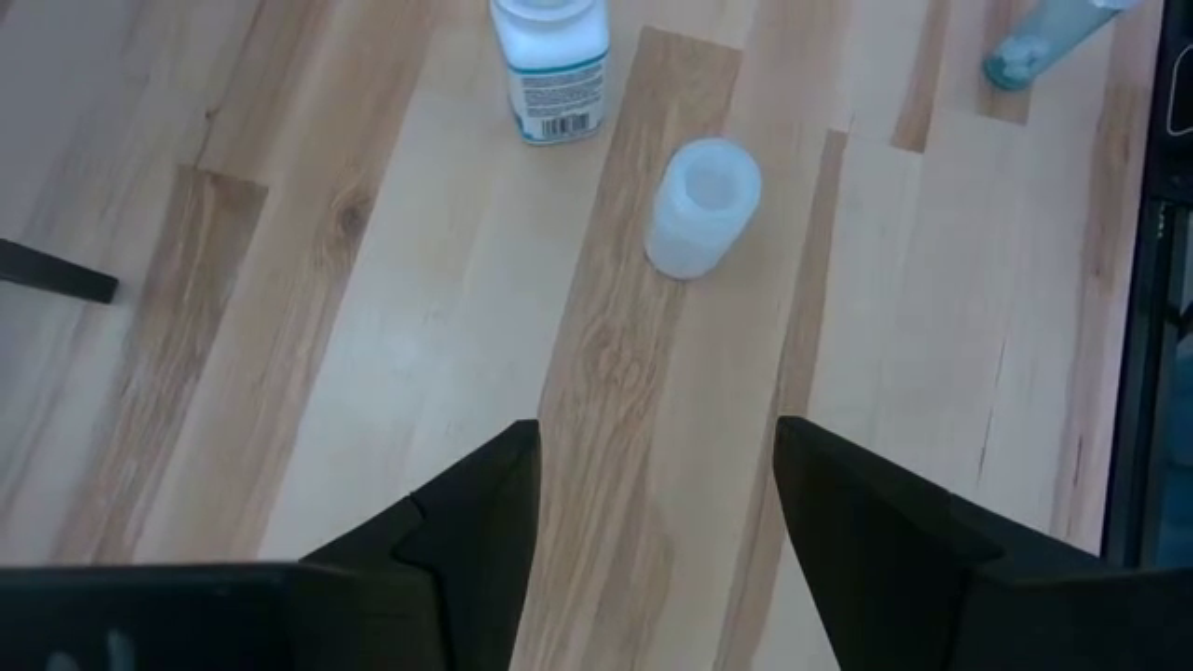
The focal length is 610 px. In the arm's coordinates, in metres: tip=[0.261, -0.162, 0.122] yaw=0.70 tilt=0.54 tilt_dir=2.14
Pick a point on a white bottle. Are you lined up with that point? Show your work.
White bottle: pixel (552, 30)
Going straight down, the gripper lands at: (604, 451)
Error right in the image ~ -0.020 m
Error up in the image ~ 0.131 m
Image right, in the arm's axes = (cos(yaw), sin(yaw)) = (cos(0.70), sin(0.70)) = (0.765, 0.644)
Image up, in the arm's axes = (-sin(yaw), cos(yaw)) = (-0.644, 0.765)
Move = error right * image right + error up * image up = -0.020 * (0.765, 0.644) + 0.131 * (-0.644, 0.765) = (-0.100, 0.087) m
Target = tip + move = (0.261, -0.162) + (-0.100, 0.087) = (0.161, -0.075) m
Distance to move = sqrt((-0.100)**2 + 0.087**2) = 0.133 m
Lined up (within 0.02 m)? 0.133 >= 0.02, so no
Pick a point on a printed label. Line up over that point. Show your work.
Printed label: pixel (556, 95)
Going straight down, the gripper lands at: (604, 451)
Error right in the image ~ -0.020 m
Error up in the image ~ 0.129 m
Image right, in the arm's axes = (cos(yaw), sin(yaw)) = (cos(0.70), sin(0.70)) = (0.765, 0.644)
Image up, in the arm's axes = (-sin(yaw), cos(yaw)) = (-0.644, 0.765)
Move = error right * image right + error up * image up = -0.020 * (0.765, 0.644) + 0.129 * (-0.644, 0.765) = (-0.098, 0.086) m
Target = tip + move = (0.261, -0.162) + (-0.098, 0.086) = (0.163, -0.076) m
Distance to move = sqrt((-0.098)**2 + 0.086**2) = 0.130 m
Lined up already (within 0.02 m)? 0.130 >= 0.02, so no
